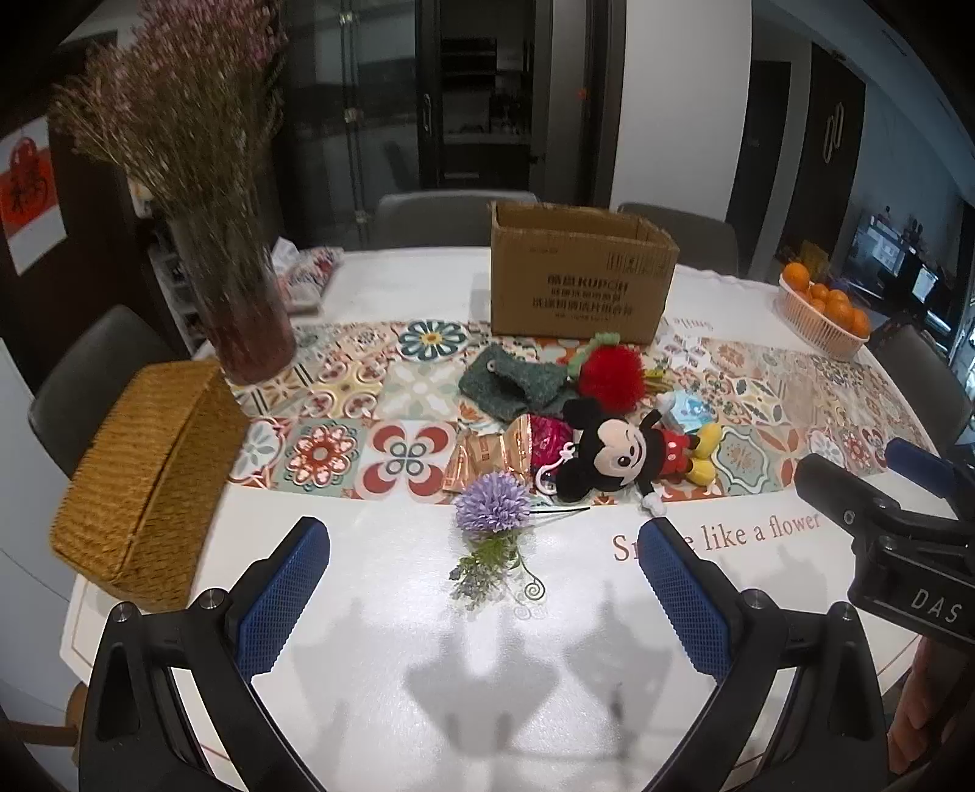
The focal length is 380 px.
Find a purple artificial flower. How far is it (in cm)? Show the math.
Pixel: (492, 504)
Endpoints: (456, 507), (529, 497)
Span in the image = sqrt((529 - 456)^2 + (507 - 497)^2) = 74 px
Real span: about 5.5 cm
Depth = focal length * real span / span in the image = 380 * 5.5 / 74 = 28.2 cm
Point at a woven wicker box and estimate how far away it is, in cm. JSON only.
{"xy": [160, 438], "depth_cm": 24.9}
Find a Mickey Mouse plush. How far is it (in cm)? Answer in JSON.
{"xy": [617, 452], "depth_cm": 30.4}
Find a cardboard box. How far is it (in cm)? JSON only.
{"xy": [570, 270], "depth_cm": 42.3}
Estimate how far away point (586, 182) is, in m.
1.403
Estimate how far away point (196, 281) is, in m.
0.324
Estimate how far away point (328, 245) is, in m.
1.620
